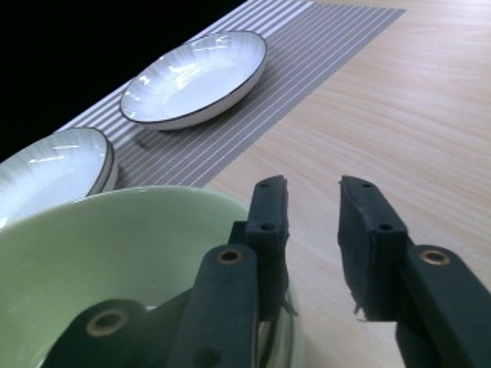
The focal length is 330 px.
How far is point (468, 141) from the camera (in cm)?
23.8
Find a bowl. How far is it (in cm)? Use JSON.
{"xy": [117, 244], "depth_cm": 17.5}
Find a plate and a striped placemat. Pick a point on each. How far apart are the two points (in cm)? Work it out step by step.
Plate: at (203, 75), depth: about 43.4 cm
Striped placemat: at (316, 32), depth: about 42.0 cm
Gap in the image plane: about 15.5 cm
Depth gap = 43.4 - 42.0 = 1.4 cm
Straight-line distance = sqrt(gap in the image plane^2 + depth gap^2) = sqrt(15.5^2 + 1.4^2) = 15.6 cm
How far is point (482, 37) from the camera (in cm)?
31.3
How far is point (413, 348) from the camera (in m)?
0.07
